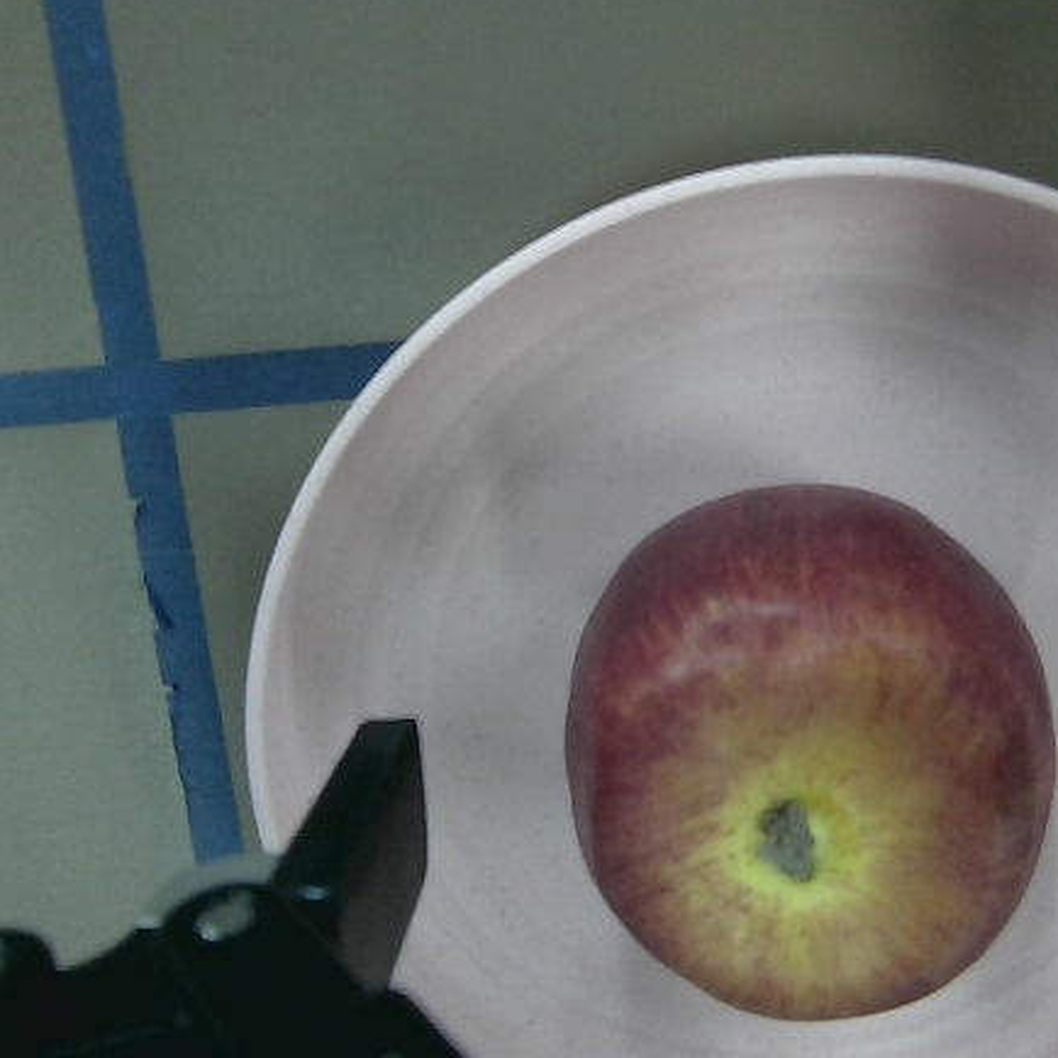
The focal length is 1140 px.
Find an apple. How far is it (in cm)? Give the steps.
Pixel: (808, 778)
Edges: (566, 754), (1054, 754)
Size in pixels = 1054 - 566 = 488 px
Actual size: about 6.8 cm
Distance from the camera = focal length * actual size / size in pixels = 1140 * 6.8 / 488 = 15.9 cm
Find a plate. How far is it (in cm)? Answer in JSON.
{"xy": [856, 303], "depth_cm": 19.6}
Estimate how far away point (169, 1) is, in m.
0.19
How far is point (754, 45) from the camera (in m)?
0.20
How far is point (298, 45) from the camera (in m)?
0.19
